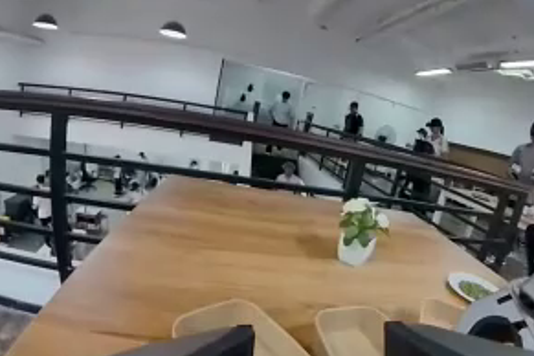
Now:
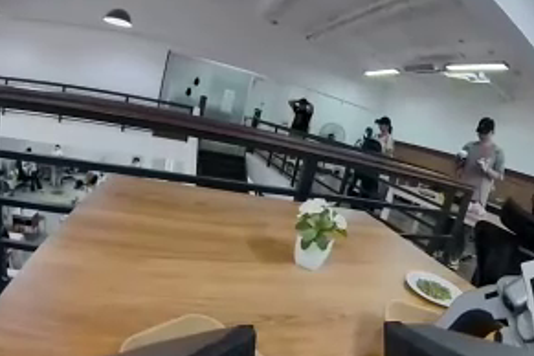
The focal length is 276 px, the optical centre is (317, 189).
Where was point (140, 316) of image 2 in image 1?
[193, 297]
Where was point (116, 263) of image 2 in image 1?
[174, 251]
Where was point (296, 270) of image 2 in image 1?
[339, 265]
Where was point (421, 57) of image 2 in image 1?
[473, 56]
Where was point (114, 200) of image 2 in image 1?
[170, 199]
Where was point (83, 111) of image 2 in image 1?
[143, 118]
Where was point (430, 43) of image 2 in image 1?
[482, 40]
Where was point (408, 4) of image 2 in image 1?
[456, 2]
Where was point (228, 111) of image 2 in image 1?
[281, 115]
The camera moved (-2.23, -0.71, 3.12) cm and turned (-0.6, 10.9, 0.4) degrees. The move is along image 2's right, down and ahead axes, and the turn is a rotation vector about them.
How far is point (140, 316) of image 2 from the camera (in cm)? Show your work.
Match in image 1: (193, 297)
Lens distortion: too large to triangulate
Depth ≈ 31.3 cm
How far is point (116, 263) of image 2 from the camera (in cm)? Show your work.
Match in image 1: (174, 251)
Lens distortion: too large to triangulate
Depth ≈ 39.4 cm
